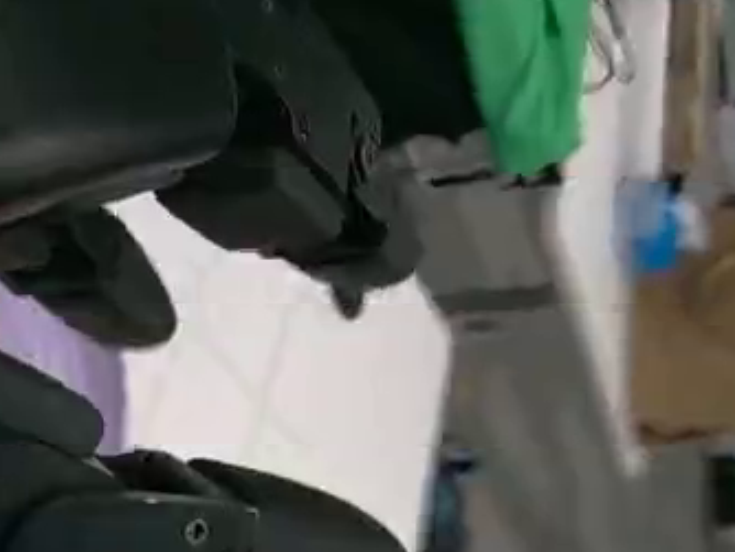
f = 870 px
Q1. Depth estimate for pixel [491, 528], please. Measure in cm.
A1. 264.4cm

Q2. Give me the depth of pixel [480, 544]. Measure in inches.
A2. 100.7in

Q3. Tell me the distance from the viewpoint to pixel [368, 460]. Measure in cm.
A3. 62.5cm

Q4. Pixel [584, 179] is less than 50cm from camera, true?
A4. No

